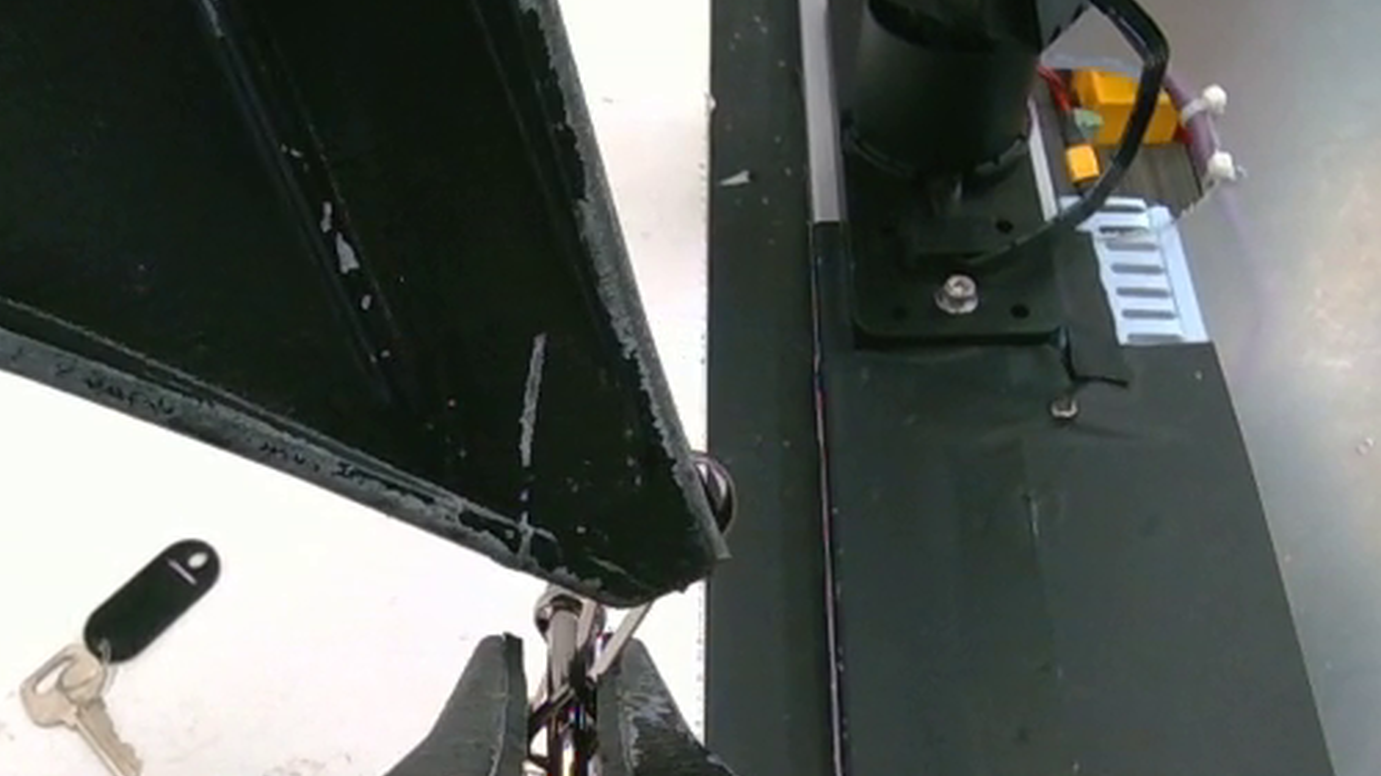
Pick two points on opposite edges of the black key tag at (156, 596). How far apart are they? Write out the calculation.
True size ~ 4.7 cm
Edges: (95, 652), (209, 548)
Size in pixels = sqrt((209 - 95)**2 + (652 - 548)**2) = 154 px
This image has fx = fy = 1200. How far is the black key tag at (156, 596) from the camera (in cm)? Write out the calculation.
Distance = focal length * true size / size in pixels = 1200 * 4.7 / 154 = 36.6 cm
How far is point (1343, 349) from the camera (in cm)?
39.1
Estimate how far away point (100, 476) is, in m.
0.407
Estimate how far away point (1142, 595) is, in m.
0.349
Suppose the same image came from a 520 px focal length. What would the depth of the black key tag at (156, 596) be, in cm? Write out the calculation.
Distance = focal length * true size / size in pixels = 520 * 4.7 / 154 = 15.9 cm
